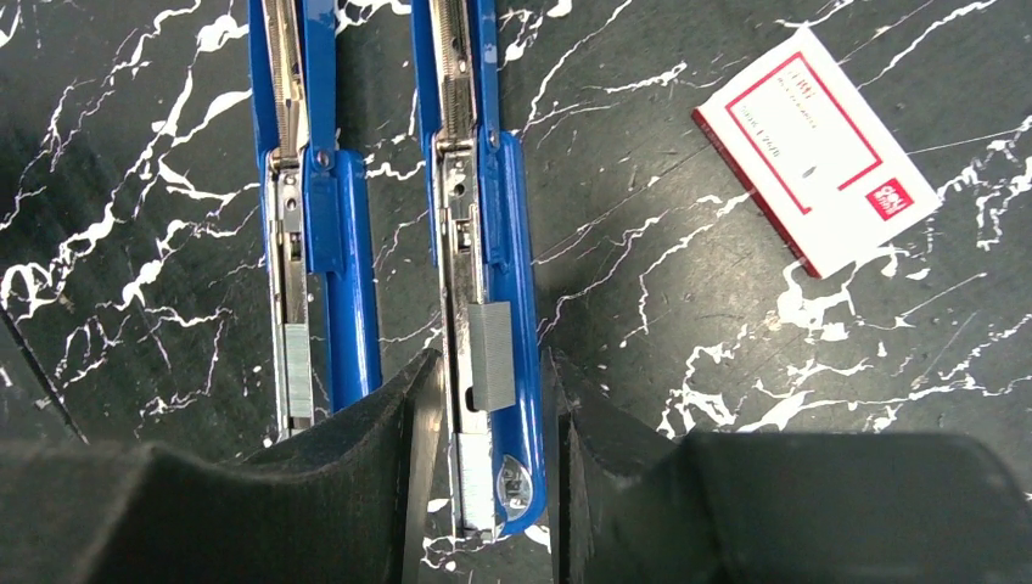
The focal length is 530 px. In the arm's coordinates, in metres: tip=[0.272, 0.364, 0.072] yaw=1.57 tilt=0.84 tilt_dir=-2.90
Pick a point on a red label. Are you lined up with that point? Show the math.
Red label: at (890, 200)
Where the gripper would land if it went straight down: (516, 343)
Offset right in the image ≈ 0.115 m
Offset up in the image ≈ 0.045 m
Image right, in the arm's axes = (cos(yaw), sin(yaw)) = (cos(1.57), sin(1.57)) = (0.001, 1.000)
Image up, in the arm's axes = (-sin(yaw), cos(yaw)) = (-1.000, 0.001)
Move = offset right × image right + offset up × image up = 0.115 × (0.001, 1.000) + 0.045 × (-1.000, 0.001) = (-0.045, 0.115) m
Goal = tip + move = (0.272, 0.364) + (-0.045, 0.115) = (0.227, 0.479) m
Distance to move = √((-0.045)² + 0.115²) = 0.123 m
Lined up (within 0.02 m)? 0.123 ≥ 0.02, so no
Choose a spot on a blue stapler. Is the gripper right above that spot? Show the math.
Blue stapler: at (313, 173)
Where the gripper would land if it went straight down: (516, 343)
Offset right in the image ≈ -0.073 m
Offset up in the image ≈ 0.060 m
Image right, in the arm's axes = (cos(yaw), sin(yaw)) = (cos(1.57), sin(1.57)) = (0.001, 1.000)
Image up, in the arm's axes = (-sin(yaw), cos(yaw)) = (-1.000, 0.001)
Move = offset right × image right + offset up × image up = -0.073 × (0.001, 1.000) + 0.060 × (-1.000, 0.001) = (-0.060, -0.073) m
Goal = tip + move = (0.272, 0.364) + (-0.060, -0.073) = (0.212, 0.291) m
Distance to move = √((-0.060)² + (-0.073)²) = 0.094 m
Lined up (within 0.02 m)? 0.094 ≥ 0.02, so no
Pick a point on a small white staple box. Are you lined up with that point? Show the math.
Small white staple box: at (807, 146)
Where the gripper would land if it went straight down: (516, 343)
Offset right in the image ≈ 0.091 m
Offset up in the image ≈ 0.062 m
Image right, in the arm's axes = (cos(yaw), sin(yaw)) = (cos(1.57), sin(1.57)) = (0.001, 1.000)
Image up, in the arm's axes = (-sin(yaw), cos(yaw)) = (-1.000, 0.001)
Move = offset right × image right + offset up × image up = 0.091 × (0.001, 1.000) + 0.062 × (-1.000, 0.001) = (-0.062, 0.091) m
Goal = tip + move = (0.272, 0.364) + (-0.062, 0.091) = (0.210, 0.455) m
Distance to move = √((-0.062)² + 0.091²) = 0.110 m
Lined up (within 0.02 m)? 0.110 ≥ 0.02, so no
